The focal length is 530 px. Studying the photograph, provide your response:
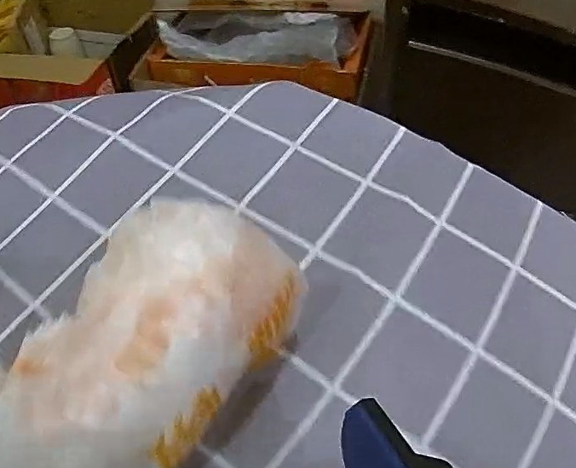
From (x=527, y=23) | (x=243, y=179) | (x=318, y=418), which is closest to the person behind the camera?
(x=318, y=418)

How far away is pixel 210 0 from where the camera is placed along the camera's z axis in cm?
96.8

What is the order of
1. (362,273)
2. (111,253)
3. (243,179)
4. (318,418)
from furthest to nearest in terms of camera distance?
(243,179) → (362,273) → (318,418) → (111,253)

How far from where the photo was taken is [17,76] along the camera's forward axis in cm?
86.8

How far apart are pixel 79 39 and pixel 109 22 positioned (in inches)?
3.71

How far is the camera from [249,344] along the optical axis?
0.428 feet

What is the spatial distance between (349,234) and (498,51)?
0.37 meters

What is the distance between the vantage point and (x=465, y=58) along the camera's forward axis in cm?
46.3

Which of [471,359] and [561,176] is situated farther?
[561,176]

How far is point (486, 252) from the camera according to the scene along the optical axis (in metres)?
0.19

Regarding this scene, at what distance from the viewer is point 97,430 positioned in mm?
109

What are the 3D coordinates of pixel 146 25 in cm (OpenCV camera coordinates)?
(-25.9, -41.4, 95.0)

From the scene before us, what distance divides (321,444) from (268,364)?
30 mm

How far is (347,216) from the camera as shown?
194mm

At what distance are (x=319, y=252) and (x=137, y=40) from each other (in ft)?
2.96

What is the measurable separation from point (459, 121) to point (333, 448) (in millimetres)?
449

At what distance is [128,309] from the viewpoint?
0.392ft

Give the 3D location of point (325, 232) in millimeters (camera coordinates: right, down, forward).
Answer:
(14, -1, 190)

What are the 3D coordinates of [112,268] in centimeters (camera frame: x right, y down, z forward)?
(-4.4, 0.8, 12.6)

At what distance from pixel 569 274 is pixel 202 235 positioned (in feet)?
0.47

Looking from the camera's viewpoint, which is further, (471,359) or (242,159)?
(242,159)

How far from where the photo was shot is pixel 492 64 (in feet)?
1.51

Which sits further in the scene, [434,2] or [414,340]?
[434,2]
